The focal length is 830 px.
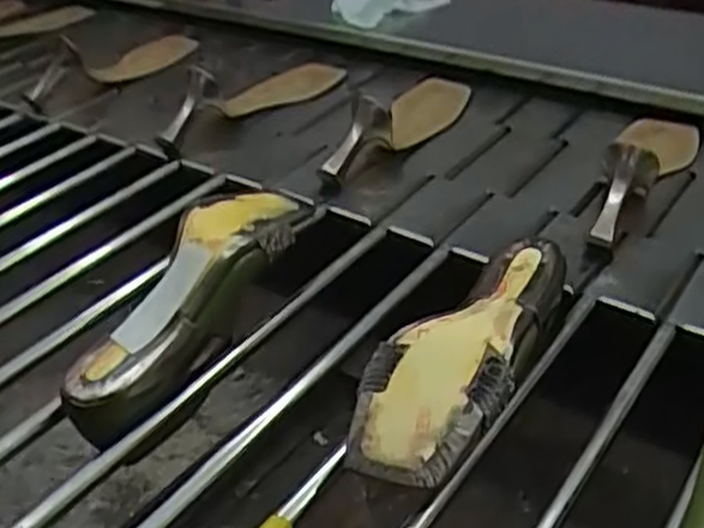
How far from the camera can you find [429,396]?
1.599 feet

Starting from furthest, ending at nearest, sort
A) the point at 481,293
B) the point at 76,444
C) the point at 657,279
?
the point at 76,444 > the point at 657,279 > the point at 481,293

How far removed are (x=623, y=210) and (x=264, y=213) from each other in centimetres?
30.1

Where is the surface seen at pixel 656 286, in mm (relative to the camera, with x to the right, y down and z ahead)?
(235, 17, 630)

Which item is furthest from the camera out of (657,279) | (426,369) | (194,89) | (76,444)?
(194,89)

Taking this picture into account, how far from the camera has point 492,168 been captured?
77.7cm

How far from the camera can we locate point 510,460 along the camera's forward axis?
0.728 meters

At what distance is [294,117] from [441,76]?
0.552 feet

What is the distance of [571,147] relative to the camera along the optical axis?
0.811 meters

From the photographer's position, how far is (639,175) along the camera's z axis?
0.661 meters

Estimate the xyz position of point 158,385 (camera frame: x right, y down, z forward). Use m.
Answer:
(-0.127, 0.080, 0.552)

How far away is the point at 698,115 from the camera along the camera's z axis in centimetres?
82.1

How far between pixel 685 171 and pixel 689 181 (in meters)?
0.012

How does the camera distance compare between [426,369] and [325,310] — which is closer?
[426,369]

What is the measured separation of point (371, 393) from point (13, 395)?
0.477 metres

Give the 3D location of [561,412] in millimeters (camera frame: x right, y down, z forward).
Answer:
(179, 126, 699)

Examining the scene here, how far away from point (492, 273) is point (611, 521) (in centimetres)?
31.7

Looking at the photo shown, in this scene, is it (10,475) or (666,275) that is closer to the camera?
(666,275)

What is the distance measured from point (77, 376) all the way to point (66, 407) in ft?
0.074

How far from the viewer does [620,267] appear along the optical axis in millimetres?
655

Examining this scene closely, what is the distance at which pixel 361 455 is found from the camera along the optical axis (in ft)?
1.586

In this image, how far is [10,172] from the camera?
83.5 cm

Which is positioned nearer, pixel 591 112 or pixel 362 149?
pixel 362 149
